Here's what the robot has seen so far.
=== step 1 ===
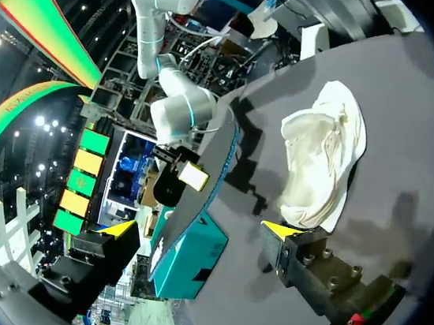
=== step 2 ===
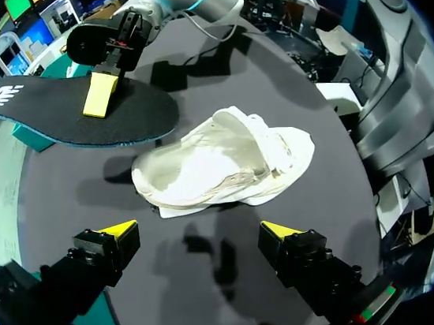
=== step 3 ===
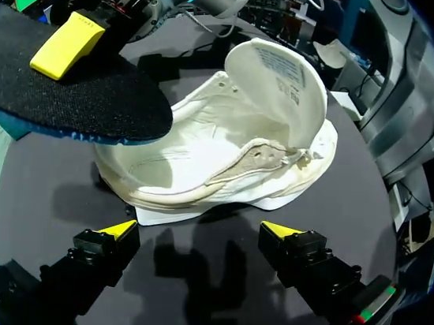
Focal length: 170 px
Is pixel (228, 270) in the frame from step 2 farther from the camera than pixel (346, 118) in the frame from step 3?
No
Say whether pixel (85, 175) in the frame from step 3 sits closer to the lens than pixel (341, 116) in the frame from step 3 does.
Yes
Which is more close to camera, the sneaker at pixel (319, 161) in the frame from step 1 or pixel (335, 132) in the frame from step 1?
Pixel (335, 132) in the frame from step 1
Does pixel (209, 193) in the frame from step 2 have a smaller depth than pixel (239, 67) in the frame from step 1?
Yes
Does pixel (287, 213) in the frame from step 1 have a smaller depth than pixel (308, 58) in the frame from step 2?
Yes
